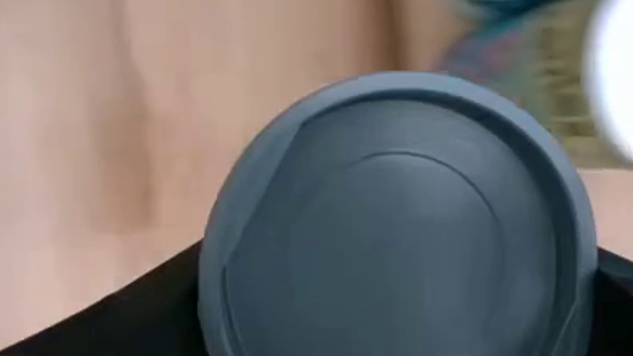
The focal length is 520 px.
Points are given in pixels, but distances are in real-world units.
est. distance the spot at (x=71, y=222) to the spot at (x=306, y=77): 0.132 m.
the spot at (x=306, y=77) distance from viewpoint: 0.271 m.
camera-to-spot at (x=614, y=209) distance: 0.286 m.
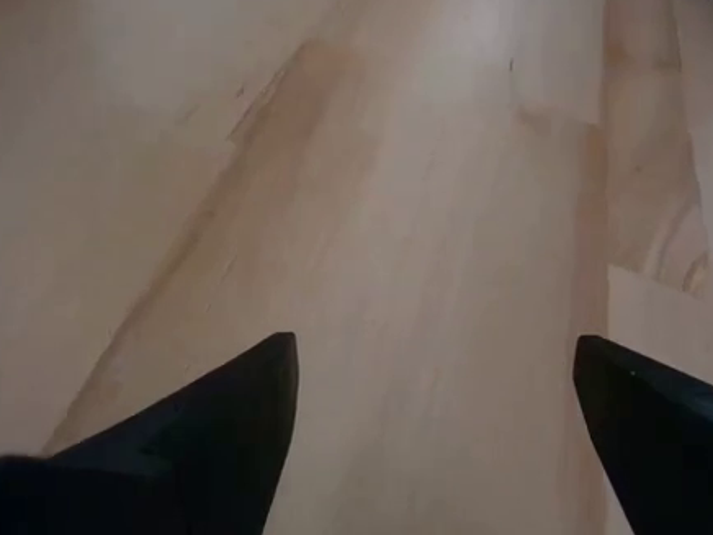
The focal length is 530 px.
est. distance the spot at (x=381, y=4) to the spot at (x=38, y=386): 0.213 m.
the spot at (x=154, y=455) distance from viewpoint: 0.060 m.
camera-to-spot at (x=543, y=280) distance: 0.182 m.
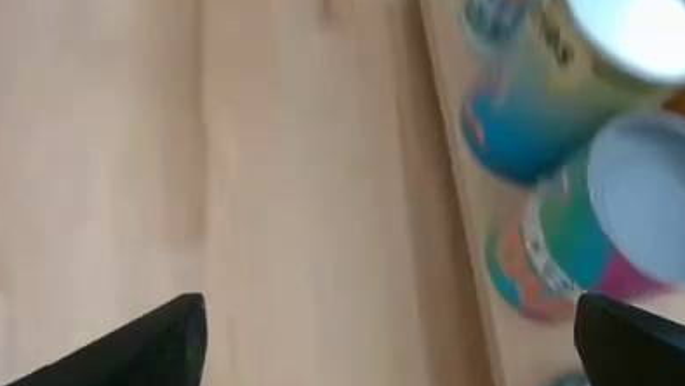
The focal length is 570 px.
est. distance the spot at (x=423, y=326) to the spot at (x=190, y=277): 0.123 m.
the spot at (x=336, y=91) distance from viewpoint: 0.334 m.
camera-to-spot at (x=284, y=331) distance: 0.279 m.
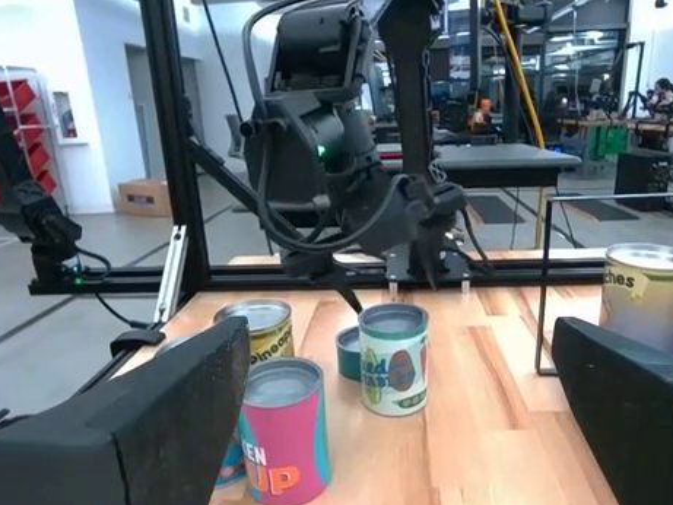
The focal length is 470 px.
est. distance the spot at (x=174, y=451) to the spot at (x=210, y=75): 5.653 m.
the spot at (x=657, y=113) distance from viewpoint: 4.204 m.
camera-to-spot at (x=210, y=75) distance: 5.207 m.
